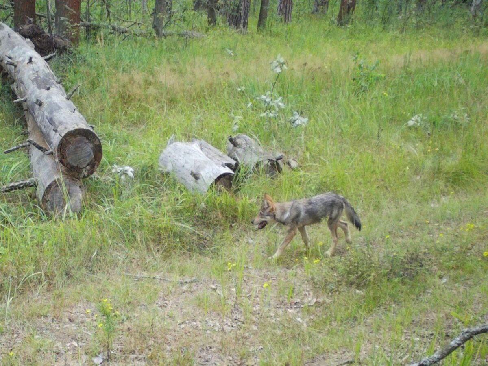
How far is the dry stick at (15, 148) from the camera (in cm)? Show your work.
Edge pixels: (3, 152), (29, 143)
Real size ≈ 39.1 cm
Apparent size = √((29 - 3)² + (152 - 143)²) = 28 px
Focal length ≈ 550 px
Distance = focal length × real size / apparent size = 550 × 39.1 / 28 = 768.0 cm
